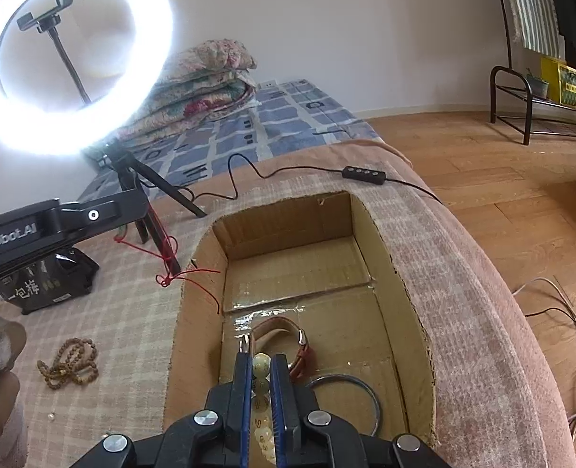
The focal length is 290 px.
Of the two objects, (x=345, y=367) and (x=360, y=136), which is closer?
(x=345, y=367)

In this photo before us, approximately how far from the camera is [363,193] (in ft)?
1.343

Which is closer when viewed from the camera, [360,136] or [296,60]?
[360,136]

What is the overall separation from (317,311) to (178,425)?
0.210 meters

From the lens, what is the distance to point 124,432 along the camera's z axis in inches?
7.84

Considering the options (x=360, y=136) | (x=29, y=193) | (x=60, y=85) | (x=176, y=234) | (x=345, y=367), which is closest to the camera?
(x=345, y=367)

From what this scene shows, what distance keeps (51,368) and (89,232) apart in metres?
0.323

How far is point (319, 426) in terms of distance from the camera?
0.068 metres

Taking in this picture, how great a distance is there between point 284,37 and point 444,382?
5.225 ft

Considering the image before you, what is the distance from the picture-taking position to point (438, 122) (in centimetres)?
143.1

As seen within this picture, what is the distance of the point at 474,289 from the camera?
0.800ft

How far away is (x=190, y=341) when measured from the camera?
0.718 ft

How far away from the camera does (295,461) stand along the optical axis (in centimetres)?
5.8

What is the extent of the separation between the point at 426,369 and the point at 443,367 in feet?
0.231

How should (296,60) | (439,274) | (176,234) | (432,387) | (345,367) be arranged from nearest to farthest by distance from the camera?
(432,387), (345,367), (439,274), (176,234), (296,60)

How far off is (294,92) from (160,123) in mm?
563

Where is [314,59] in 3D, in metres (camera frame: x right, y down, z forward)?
(0.167, -0.950, 1.369)

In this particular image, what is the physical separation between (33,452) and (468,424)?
0.468 meters

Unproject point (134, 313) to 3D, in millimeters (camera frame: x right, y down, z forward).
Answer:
(-195, 96, 325)

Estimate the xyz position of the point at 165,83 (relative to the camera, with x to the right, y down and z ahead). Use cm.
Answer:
(-42.5, -58.3, 91.8)

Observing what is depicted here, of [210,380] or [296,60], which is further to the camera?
[296,60]

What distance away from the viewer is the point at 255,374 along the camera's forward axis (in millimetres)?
110

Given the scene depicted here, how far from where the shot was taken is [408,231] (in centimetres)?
32.9
